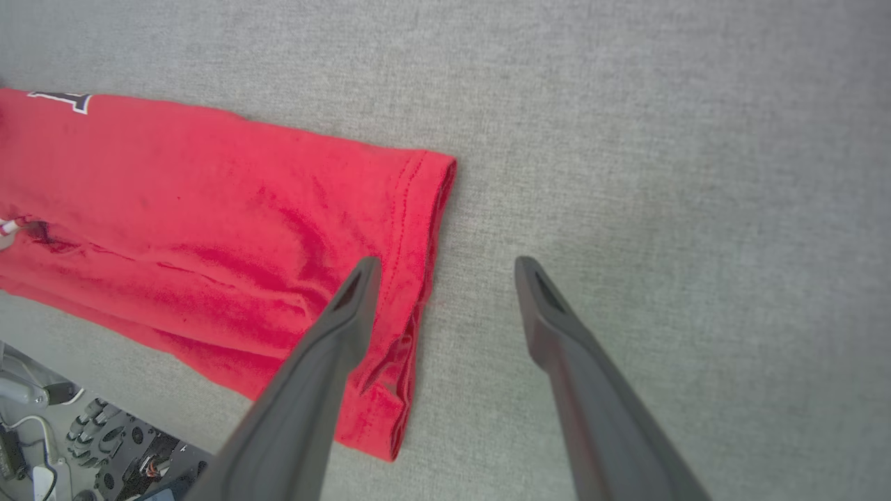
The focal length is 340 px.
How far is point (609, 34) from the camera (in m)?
0.14
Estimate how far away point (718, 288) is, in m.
0.12
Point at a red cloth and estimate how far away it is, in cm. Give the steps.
Pixel: (214, 213)
Edge pixels: (182, 360), (231, 113)
Size in the image = √((231 - 182)² + (360 - 113)²) = 252 px
Physical size ≈ 13.4 cm
Depth = focal length · physical size / size in the image = 340 · 13.4 / 252 = 18.1 cm
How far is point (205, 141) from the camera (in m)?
0.17
